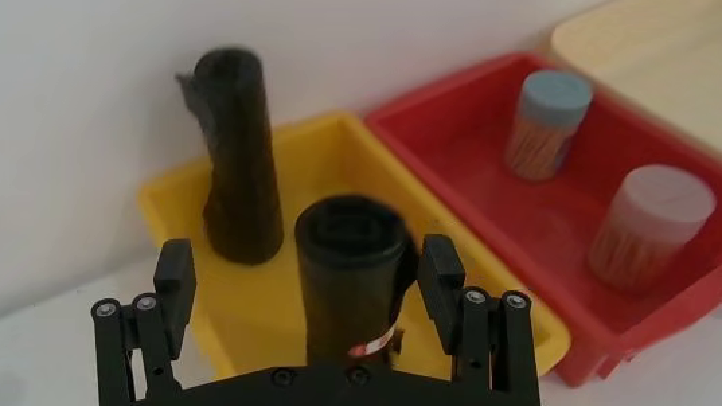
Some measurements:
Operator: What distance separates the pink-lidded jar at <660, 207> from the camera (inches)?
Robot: about 12.6 in
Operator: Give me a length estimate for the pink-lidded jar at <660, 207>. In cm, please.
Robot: about 8.8 cm
